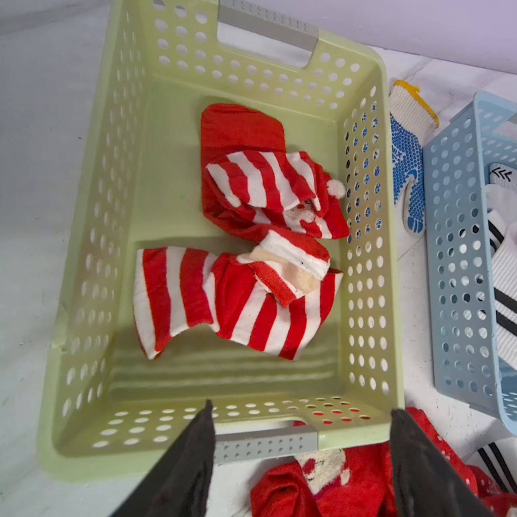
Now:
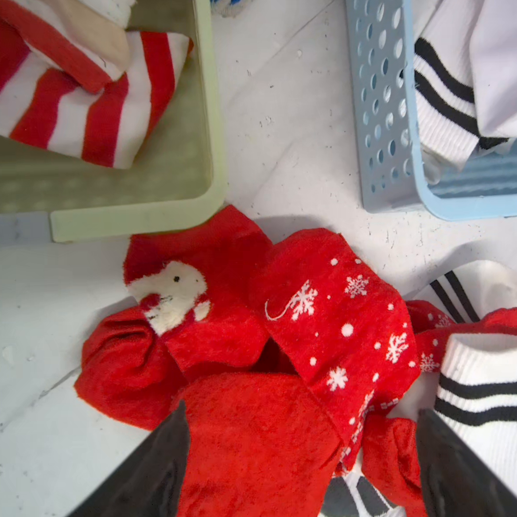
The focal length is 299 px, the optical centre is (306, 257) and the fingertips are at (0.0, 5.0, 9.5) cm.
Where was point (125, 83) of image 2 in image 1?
[303, 301]
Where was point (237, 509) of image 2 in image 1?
out of view
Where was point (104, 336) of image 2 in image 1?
[270, 489]
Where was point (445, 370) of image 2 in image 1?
out of view
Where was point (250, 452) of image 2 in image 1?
out of view
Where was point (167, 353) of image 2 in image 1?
[315, 508]
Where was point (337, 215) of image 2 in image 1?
[418, 392]
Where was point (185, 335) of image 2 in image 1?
[330, 494]
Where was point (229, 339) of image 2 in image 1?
[359, 500]
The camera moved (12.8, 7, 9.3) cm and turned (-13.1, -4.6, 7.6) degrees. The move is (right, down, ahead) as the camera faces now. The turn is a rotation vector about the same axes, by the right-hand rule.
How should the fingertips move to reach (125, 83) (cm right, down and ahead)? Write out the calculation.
Same point in image 1: (303, 301)
Lens distortion: small
Corrected for the turn = (303, 301) rotated by (13.1, 4.6, -7.6) degrees = (328, 231)
Shift in x = 328 - 125 = 203 px
Pixels from centre = 328 - 306 = 22 px
Depth = (focal length * move right - pixels from centre * move ahead) / shift = (299 * 12.8 - 22 * 9.3) / 203 = (3827.2 - 204.6) / 203 = 3622.6 / 203 = 17.8 cm
Right of the camera ~ -10.8 cm
Down from the camera ~ -9.7 cm
From the fingertips = (right, down, depth) - fingertips = (-10.8, -9.7, 17.8) - (0.0, 5.0, 9.5) = (-10.8, -14.7, 8.3) cm
Is that point where the fingertips would close? no
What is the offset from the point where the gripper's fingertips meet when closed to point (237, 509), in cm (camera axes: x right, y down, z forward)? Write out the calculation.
Same point in image 1: out of view, so can't triangulate
Depth by eye ~ 15.7 cm
Right of the camera ~ -3.6 cm
Down from the camera ~ 12.4 cm
From the fingertips = (right, down, depth) - fingertips = (-3.6, 12.4, 15.7) - (0.0, 5.0, 9.5) = (-3.6, 7.4, 6.2) cm
Is that point where the fingertips would close? no
